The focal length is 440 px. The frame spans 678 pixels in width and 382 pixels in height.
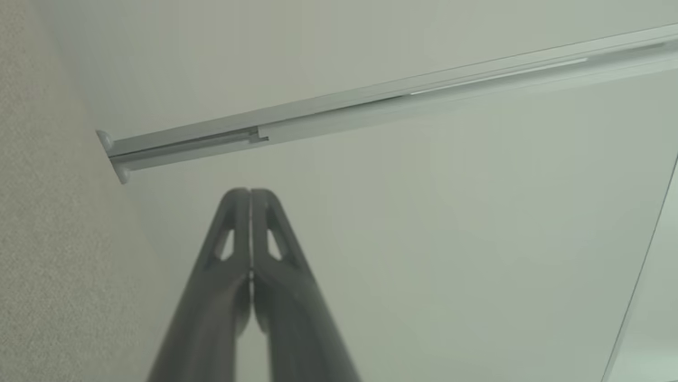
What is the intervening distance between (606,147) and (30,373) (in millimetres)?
919

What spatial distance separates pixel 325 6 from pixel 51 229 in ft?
1.676

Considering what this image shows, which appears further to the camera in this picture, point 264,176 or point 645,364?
point 645,364

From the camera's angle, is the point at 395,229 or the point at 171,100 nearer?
the point at 171,100

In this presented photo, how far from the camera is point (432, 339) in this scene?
3.658 ft

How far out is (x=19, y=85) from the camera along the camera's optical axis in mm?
247

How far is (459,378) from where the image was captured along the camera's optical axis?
1223mm

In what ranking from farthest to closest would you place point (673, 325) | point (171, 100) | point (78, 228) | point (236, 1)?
point (673, 325)
point (171, 100)
point (236, 1)
point (78, 228)

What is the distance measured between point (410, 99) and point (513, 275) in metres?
0.488

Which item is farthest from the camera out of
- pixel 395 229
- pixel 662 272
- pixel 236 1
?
pixel 662 272

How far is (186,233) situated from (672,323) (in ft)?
3.821

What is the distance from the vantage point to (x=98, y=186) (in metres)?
0.339

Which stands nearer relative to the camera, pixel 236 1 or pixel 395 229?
pixel 236 1

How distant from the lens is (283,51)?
664 millimetres

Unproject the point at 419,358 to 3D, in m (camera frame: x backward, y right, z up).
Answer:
(-1.150, 0.191, -0.409)

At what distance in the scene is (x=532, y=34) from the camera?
72.0 cm

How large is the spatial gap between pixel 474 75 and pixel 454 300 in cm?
52.7

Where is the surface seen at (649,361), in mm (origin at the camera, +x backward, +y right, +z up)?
(-1275, 786, -435)

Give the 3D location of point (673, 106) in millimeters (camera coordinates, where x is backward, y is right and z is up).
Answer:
(-830, 558, 144)

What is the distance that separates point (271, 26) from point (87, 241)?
44.9 cm

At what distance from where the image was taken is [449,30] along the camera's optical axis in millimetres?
694

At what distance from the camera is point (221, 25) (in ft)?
2.032

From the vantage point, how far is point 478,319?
109.5 centimetres
